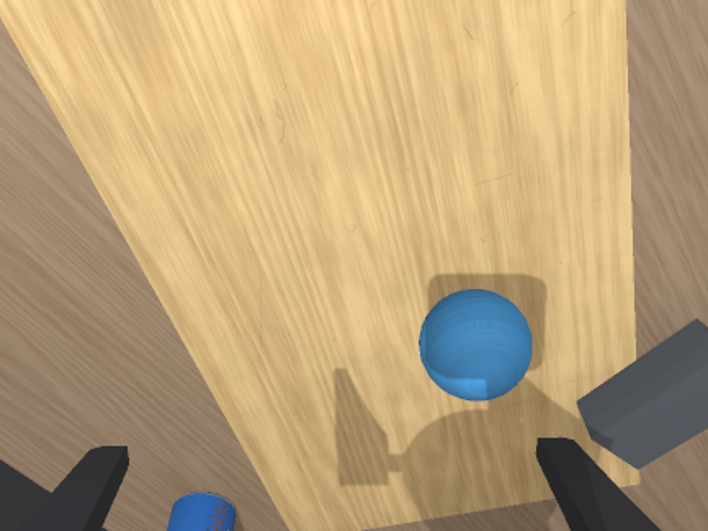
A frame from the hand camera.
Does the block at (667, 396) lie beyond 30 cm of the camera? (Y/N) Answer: Y
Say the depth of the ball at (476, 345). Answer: 35.5 cm
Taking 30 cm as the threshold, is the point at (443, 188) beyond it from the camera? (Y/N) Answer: Y
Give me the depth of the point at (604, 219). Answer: 37.9 cm
